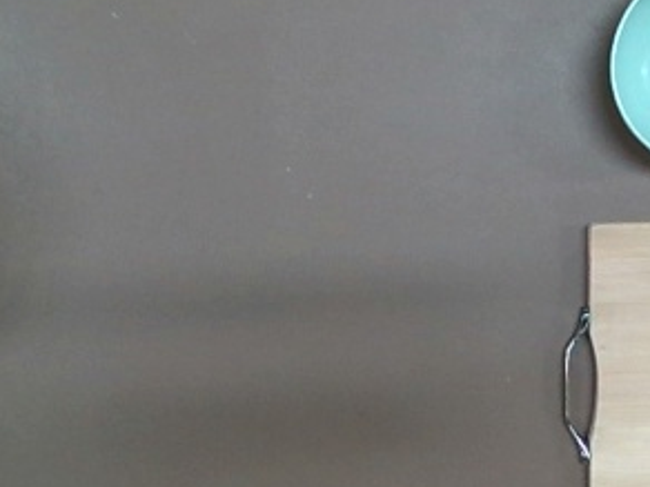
the surface at (299, 23) camera distance = 24 inches.
the surface at (254, 463) distance to camera = 26 inches.
distance from camera to the surface at (319, 354) = 25 inches.
camera range to the surface at (306, 421) = 26 inches.
distance camera to the surface at (241, 459) = 26 inches.
lens-to-surface at (635, 110) distance = 22 inches.
the surface at (613, 123) range from camera = 23 inches.
